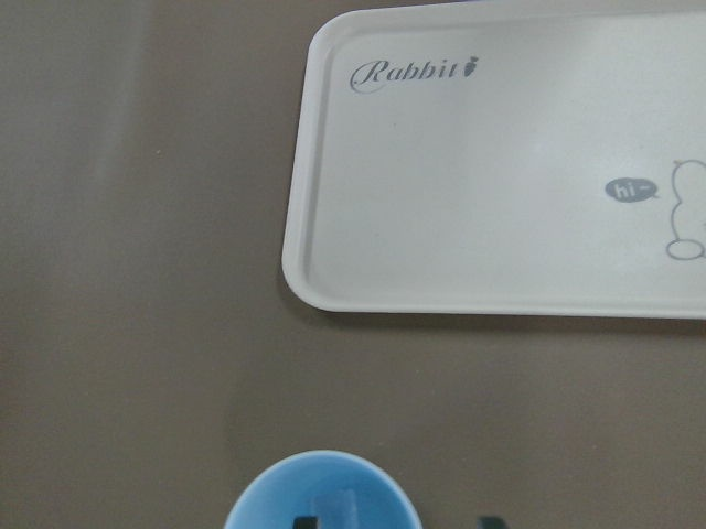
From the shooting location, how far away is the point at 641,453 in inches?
9.86

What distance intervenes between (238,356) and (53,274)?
0.146m

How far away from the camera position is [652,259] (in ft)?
0.926

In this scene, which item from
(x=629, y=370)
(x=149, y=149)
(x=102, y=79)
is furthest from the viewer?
(x=102, y=79)

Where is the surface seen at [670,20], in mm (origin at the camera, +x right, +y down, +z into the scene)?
(209, -161, 336)

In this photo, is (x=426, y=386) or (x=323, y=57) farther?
(x=323, y=57)

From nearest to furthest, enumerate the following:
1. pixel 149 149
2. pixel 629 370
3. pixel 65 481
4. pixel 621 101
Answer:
pixel 629 370 → pixel 65 481 → pixel 621 101 → pixel 149 149

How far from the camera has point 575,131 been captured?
318mm

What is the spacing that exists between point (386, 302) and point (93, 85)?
29.1 centimetres

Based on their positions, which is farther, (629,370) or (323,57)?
(323,57)

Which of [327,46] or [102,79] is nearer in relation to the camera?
[327,46]

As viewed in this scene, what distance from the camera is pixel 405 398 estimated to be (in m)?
0.277

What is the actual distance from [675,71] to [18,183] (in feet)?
1.496

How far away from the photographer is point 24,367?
1.042 ft

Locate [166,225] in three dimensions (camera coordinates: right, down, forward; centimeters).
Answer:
(-12.5, -2.5, 33.9)

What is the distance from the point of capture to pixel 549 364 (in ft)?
0.891

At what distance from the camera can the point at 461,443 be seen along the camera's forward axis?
265 millimetres

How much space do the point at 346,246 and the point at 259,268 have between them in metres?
0.056

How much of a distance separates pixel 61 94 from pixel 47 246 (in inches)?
5.17

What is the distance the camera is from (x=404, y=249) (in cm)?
30.7

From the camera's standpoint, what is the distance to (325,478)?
0.758 ft

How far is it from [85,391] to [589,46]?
389 millimetres

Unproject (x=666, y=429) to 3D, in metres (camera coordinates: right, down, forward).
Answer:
(0.155, 0.083, 0.253)
